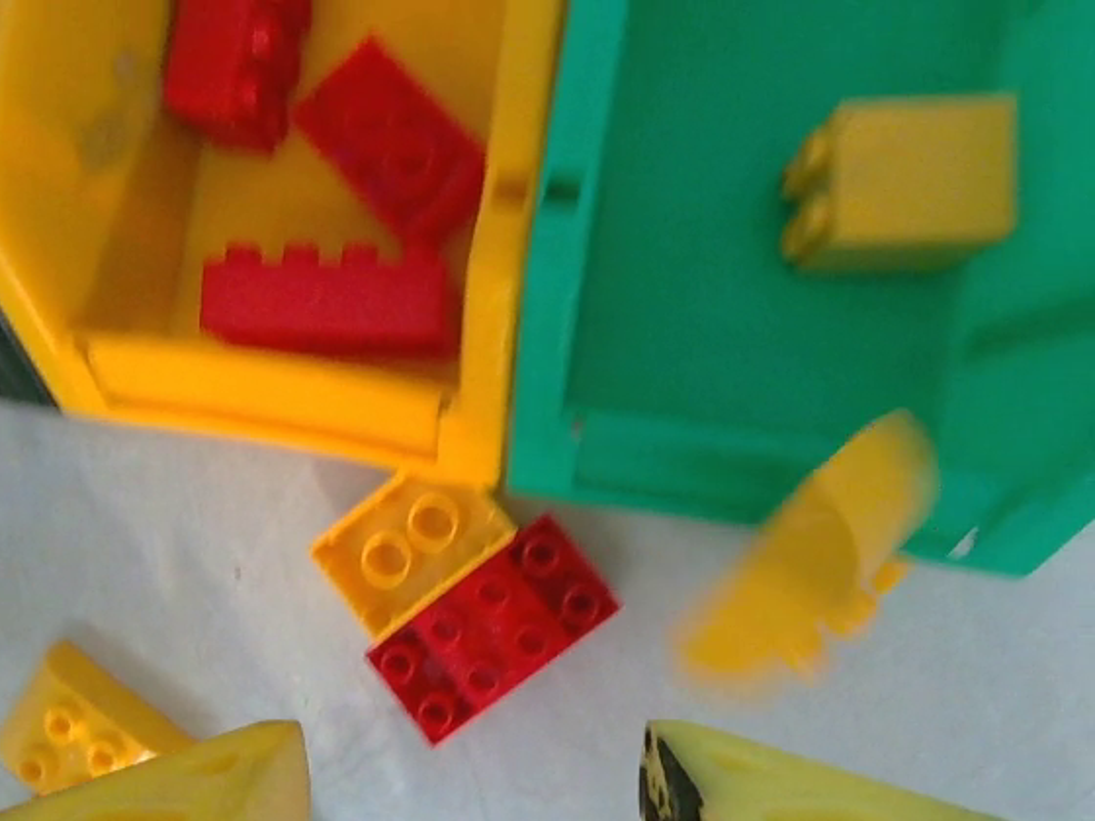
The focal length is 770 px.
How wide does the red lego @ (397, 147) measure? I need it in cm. 3
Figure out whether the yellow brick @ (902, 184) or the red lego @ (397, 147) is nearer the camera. yellow brick
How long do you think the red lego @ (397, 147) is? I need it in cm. 5
